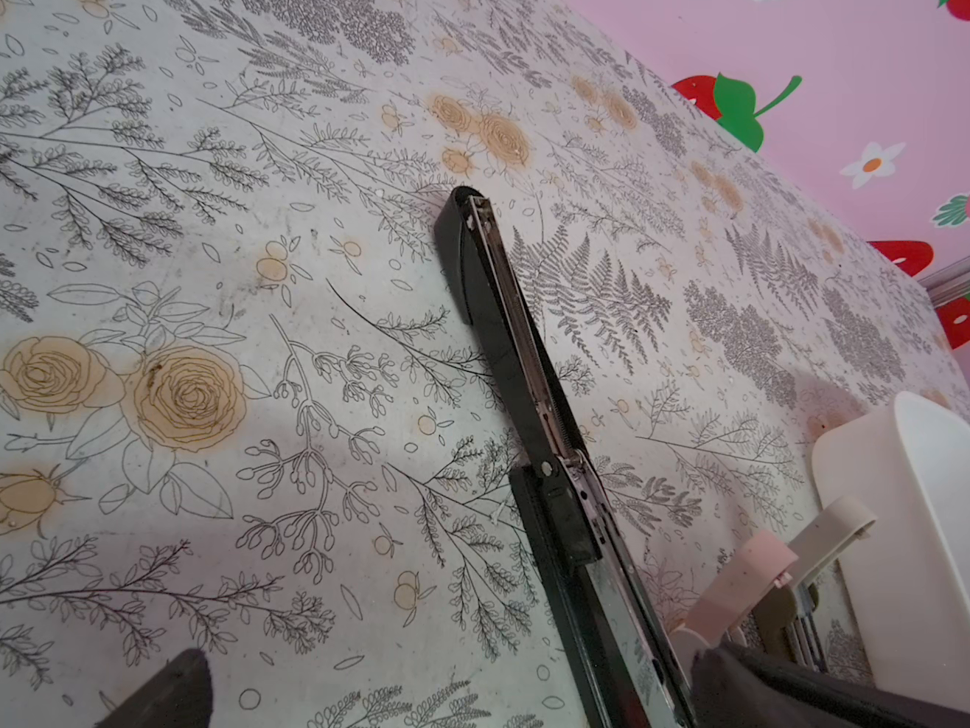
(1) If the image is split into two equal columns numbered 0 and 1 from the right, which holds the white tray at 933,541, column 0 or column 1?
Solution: column 0
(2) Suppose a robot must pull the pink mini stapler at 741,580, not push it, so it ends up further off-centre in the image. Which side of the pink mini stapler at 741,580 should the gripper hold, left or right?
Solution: right
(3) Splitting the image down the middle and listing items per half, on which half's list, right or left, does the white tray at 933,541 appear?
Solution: right
